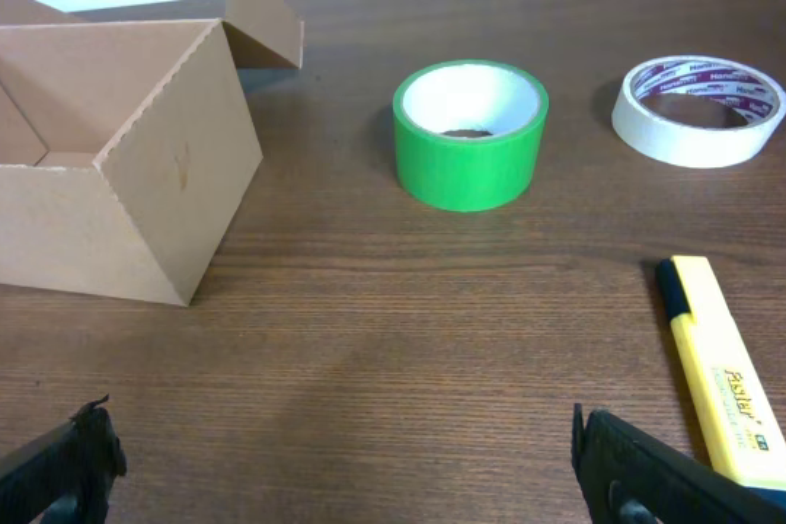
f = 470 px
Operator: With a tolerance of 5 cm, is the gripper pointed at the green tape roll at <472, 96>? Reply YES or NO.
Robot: NO
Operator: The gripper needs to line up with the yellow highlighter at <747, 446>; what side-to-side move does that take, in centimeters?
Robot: Should be 15.0 cm right.
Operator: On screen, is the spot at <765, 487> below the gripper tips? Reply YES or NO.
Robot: YES.
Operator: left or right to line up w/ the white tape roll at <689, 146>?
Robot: That's right.
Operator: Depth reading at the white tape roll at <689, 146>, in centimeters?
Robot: It's 28.2 cm away.
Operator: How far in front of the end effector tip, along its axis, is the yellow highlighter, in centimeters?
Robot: Estimated 6.1 cm.
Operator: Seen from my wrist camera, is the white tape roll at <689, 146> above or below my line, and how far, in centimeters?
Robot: Moving 1.7 cm up aligns it.
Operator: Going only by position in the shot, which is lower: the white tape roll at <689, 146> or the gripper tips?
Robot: In the shot, the gripper tips appear lower than the white tape roll at <689, 146>.
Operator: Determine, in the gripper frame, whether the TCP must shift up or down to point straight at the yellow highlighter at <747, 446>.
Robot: Move the gripper down.
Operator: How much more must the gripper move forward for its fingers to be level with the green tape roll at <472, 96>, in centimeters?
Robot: The green tape roll at <472, 96>: 26.4 cm.
